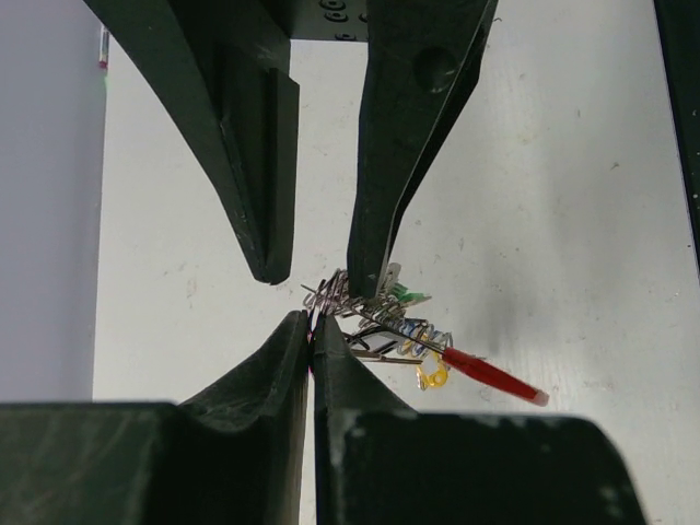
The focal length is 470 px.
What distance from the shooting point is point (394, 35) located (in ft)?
0.28

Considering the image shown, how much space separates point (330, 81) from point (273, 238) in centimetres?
40.2

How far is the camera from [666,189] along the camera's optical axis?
0.33 m

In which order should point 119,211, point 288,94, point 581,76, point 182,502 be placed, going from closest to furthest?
point 182,502
point 288,94
point 581,76
point 119,211

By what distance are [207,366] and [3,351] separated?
29.9cm

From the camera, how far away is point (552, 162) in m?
0.37

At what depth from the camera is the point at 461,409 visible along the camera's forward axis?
0.39 meters

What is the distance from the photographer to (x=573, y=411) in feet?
1.13

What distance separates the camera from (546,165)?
37.6 cm

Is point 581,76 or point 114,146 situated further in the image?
point 114,146

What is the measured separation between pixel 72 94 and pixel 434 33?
826 millimetres

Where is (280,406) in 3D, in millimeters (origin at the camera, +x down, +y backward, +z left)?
(24, -78, 12)

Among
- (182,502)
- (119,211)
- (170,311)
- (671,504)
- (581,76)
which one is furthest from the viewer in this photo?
(119,211)

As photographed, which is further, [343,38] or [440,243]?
[440,243]

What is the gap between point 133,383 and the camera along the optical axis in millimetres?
611

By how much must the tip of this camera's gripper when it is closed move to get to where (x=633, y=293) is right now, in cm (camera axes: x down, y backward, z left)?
(0.3, -18.5, -20.8)

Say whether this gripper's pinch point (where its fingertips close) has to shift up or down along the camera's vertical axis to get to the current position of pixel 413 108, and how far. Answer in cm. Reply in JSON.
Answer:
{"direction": "up", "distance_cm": 5.0}

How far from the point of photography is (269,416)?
7.1 centimetres

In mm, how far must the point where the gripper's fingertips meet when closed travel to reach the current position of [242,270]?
400

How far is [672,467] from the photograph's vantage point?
1.020 feet

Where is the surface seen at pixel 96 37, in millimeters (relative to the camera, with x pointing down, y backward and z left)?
(-383, -786, 432)

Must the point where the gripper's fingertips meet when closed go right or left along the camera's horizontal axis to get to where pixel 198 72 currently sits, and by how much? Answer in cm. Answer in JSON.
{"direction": "left", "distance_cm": 2.0}

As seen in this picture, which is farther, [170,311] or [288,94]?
[170,311]

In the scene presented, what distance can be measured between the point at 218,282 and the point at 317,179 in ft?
0.57

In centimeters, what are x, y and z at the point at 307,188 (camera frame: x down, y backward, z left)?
(-7.7, -49.7, 4.5)

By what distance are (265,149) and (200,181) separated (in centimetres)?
49.3

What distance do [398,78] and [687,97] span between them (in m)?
0.34
